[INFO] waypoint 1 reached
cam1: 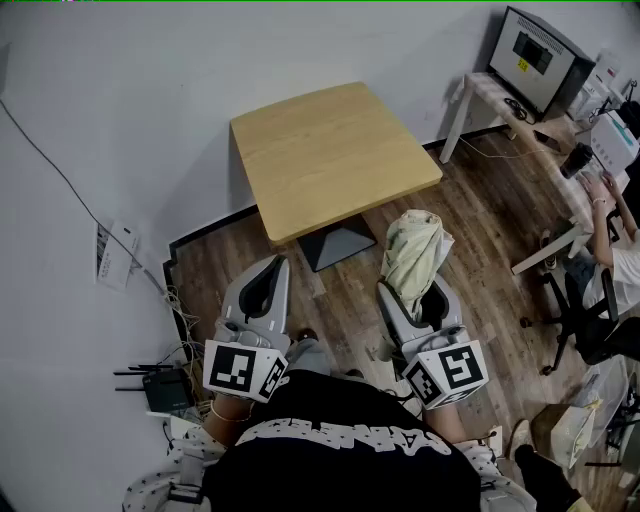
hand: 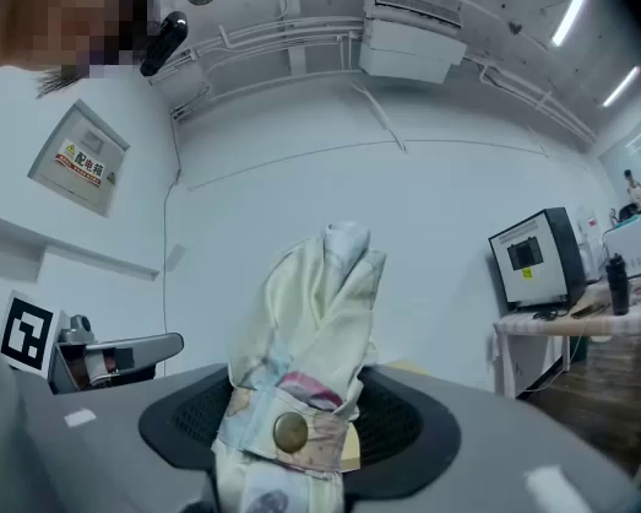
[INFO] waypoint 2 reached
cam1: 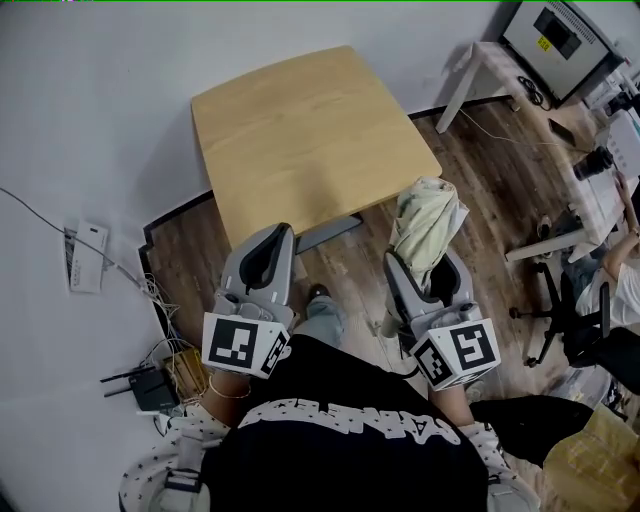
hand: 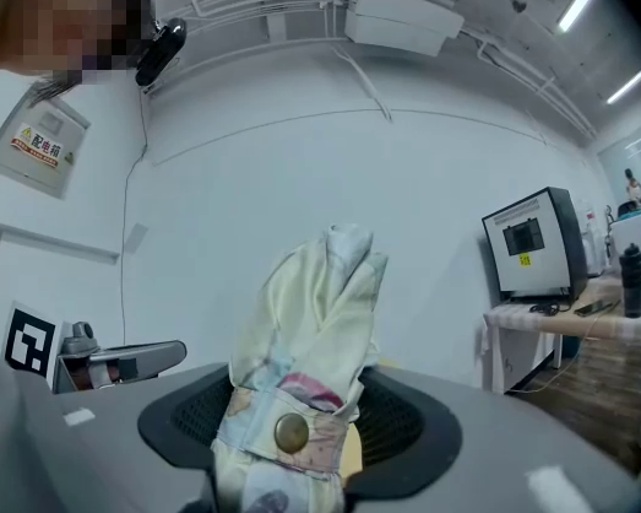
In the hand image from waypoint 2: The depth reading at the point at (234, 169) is 0.96 m.
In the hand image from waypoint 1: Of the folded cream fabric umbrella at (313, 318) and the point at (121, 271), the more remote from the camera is the point at (121, 271).
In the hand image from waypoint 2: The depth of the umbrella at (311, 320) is 0.09 m.
